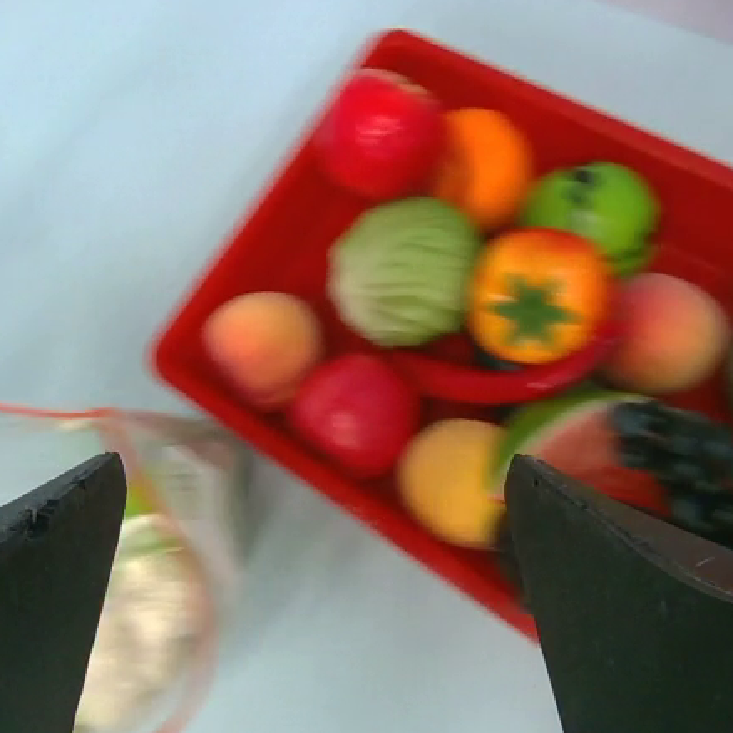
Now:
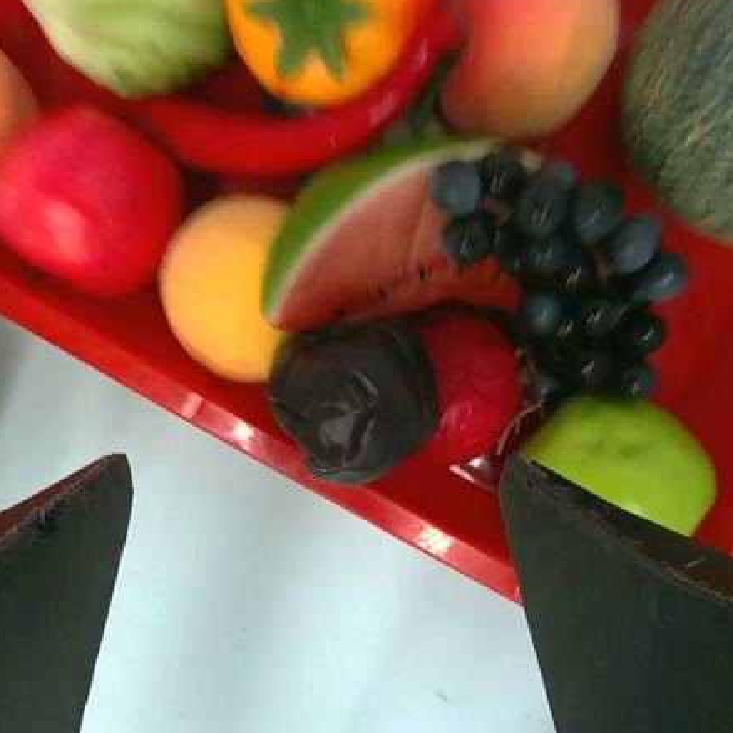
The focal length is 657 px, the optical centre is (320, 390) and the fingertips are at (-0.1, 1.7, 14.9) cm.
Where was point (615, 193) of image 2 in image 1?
out of view
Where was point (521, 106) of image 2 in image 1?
[660, 375]
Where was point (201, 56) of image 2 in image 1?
[445, 329]
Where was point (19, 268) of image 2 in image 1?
[307, 450]
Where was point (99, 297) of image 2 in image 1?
[353, 474]
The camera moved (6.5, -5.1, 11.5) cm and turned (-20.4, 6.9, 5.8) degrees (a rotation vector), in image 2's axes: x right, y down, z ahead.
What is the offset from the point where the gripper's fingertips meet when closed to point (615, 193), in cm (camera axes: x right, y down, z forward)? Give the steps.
In image 1: out of view, so can't triangulate
Estimated depth ≈ 21.7 cm
Right of the camera = (x - centre x) · depth / focal length = (615 - 320) · 21.7 / 657 = 9.7 cm
Down from the camera = (y - centre y) · depth / focal length = (193 - 390) · 21.7 / 657 = -6.5 cm
From the fingertips = (right, down, depth) - fingertips = (9.7, -6.5, 21.7) - (-0.1, 1.7, 14.9) = (9.8, -8.2, 6.8) cm
Would closing now pinch that exact spot? no
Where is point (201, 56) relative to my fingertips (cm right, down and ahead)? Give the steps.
In image 1: (445, 329)
Lens distortion: small
Without the rotation = (445, 329) rotated by (20.4, -6.9, -5.8) degrees = (353, 67)
Shift in x = 353 - 201 = 152 px
Pixels from centre = 353 - 320 = 33 px
Depth = (focal length · move right - pixels from centre · move ahead) / shift = (657 · 6.5 - 33 · 11.5) / 152 = (4270.5 - 379.5) / 152 = 3891 / 152 = 25.6 cm
Right of the camera ≈ -4.7 cm
Down from the camera ≈ -13.2 cm
From the fingertips = (right, down, depth) - fingertips = (-4.7, -13.2, 25.6) - (-0.1, 1.7, 14.9) = (-4.6, -14.9, 10.7) cm
Would closing now pinch that exact spot? no
